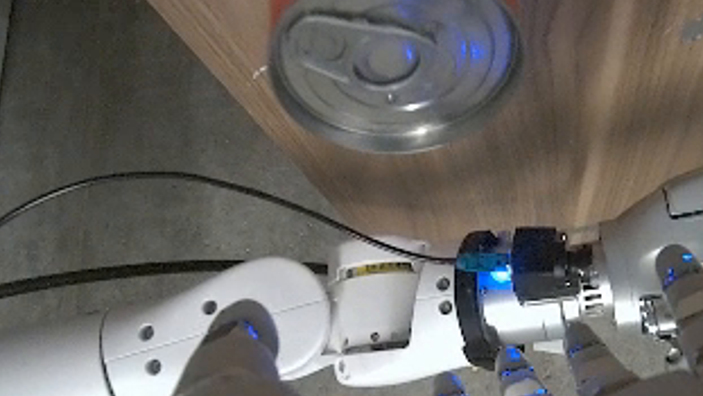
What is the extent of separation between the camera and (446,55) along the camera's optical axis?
132mm

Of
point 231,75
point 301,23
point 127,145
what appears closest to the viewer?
point 301,23

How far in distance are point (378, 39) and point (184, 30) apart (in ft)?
0.551

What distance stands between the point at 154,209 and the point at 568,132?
0.984m

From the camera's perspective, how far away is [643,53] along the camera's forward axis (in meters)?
0.276

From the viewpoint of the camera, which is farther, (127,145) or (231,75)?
(127,145)

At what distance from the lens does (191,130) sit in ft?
3.895

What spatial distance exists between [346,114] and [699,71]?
0.839ft

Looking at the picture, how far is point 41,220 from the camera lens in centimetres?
124.5

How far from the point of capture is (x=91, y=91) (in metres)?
1.330

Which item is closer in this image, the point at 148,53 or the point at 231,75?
the point at 231,75

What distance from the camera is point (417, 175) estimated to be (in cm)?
39.4

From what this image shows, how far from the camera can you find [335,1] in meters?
0.119

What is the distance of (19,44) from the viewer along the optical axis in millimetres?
1472

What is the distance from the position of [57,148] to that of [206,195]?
426 mm

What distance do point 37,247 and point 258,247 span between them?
53.9 centimetres

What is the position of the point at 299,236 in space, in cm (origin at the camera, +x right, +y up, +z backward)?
(-9.6, -7.5, -100.8)

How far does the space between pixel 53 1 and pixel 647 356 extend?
156.9 cm

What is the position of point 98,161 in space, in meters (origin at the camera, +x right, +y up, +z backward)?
(-0.553, 0.060, -1.248)

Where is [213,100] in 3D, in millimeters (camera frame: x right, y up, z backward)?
(-288, 182, -1195)

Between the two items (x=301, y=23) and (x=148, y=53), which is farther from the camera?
(x=148, y=53)

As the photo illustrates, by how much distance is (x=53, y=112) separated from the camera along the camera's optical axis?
1349 millimetres

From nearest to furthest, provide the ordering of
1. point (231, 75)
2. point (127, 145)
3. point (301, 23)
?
point (301, 23)
point (231, 75)
point (127, 145)
